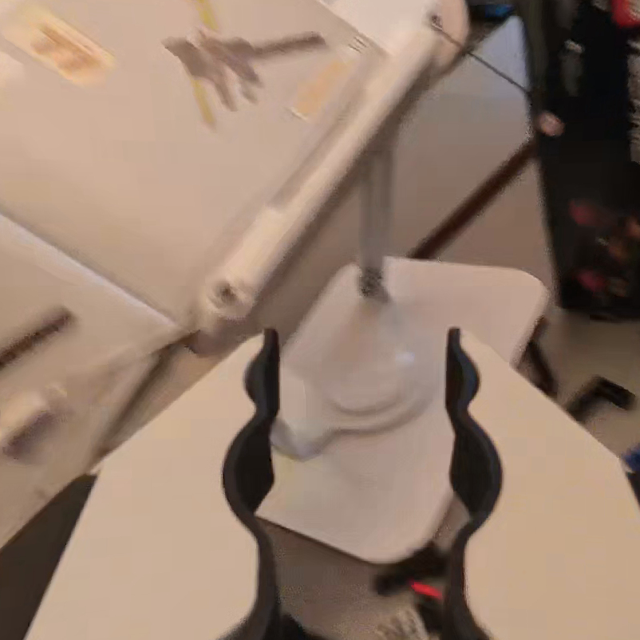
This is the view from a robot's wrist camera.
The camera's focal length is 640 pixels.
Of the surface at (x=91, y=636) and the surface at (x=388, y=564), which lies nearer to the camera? surface at (x=91, y=636)
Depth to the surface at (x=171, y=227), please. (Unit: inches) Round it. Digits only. 10
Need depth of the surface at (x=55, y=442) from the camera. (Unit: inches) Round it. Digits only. 9
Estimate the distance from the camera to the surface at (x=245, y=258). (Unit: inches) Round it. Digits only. 10
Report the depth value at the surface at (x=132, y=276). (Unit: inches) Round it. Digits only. 9
